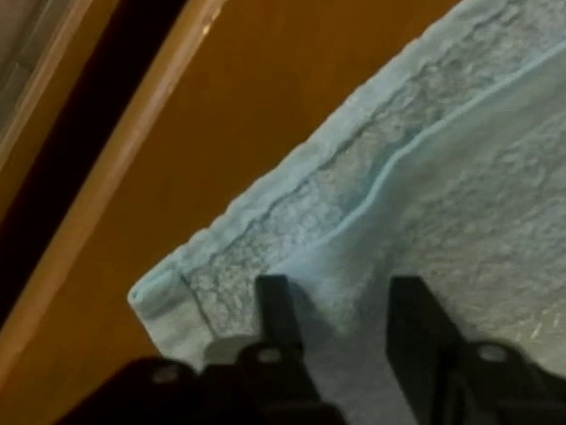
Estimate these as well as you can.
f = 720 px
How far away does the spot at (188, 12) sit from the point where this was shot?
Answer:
17.5 centimeters.
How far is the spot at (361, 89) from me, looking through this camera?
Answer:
17.5 centimeters.
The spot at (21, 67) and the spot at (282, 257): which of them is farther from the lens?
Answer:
The spot at (21, 67).
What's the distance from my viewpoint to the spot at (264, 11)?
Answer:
17.1 centimeters.
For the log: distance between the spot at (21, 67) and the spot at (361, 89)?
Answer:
94.2 centimeters.
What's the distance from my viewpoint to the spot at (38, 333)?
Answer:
18.3 centimeters.
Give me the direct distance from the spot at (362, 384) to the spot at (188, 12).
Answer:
10.5 centimeters.
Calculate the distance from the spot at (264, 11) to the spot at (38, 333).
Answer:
9.9 centimeters.
